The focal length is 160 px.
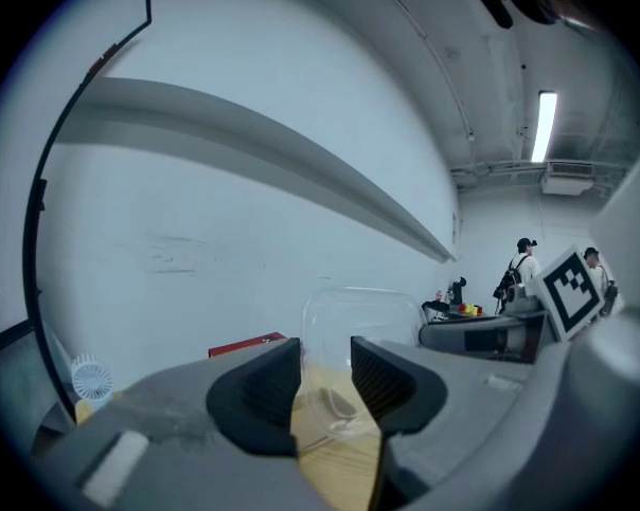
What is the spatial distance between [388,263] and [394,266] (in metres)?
0.108

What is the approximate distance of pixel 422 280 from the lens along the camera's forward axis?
1.694m

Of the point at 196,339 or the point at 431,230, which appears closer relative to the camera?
the point at 196,339

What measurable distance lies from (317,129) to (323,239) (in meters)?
0.471

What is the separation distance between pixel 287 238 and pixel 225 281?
29.1cm

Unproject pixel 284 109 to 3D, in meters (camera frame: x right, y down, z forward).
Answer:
(-0.120, -0.489, 0.416)

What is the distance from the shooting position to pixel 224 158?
1.531 ft

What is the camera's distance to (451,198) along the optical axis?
7.051ft

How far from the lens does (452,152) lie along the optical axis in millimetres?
1873

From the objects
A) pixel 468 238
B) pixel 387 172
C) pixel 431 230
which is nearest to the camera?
pixel 387 172

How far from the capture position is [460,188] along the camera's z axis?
8.769 ft

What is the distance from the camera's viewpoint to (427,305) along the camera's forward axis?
65.31 inches

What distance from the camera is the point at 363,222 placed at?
0.944m

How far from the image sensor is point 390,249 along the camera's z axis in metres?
1.161

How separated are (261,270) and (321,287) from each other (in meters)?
0.310

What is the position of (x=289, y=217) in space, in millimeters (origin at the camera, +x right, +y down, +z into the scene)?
(-125, -159, 647)

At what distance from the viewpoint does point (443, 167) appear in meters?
1.811

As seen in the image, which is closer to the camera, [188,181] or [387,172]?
[188,181]

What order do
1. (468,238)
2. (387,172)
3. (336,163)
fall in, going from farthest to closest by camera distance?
(468,238)
(387,172)
(336,163)

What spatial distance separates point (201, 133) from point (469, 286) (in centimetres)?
422.4

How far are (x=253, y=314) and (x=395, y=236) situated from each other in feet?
3.739

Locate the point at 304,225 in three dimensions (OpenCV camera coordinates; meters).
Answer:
(-0.068, -0.131, 0.693)

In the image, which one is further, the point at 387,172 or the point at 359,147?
the point at 387,172
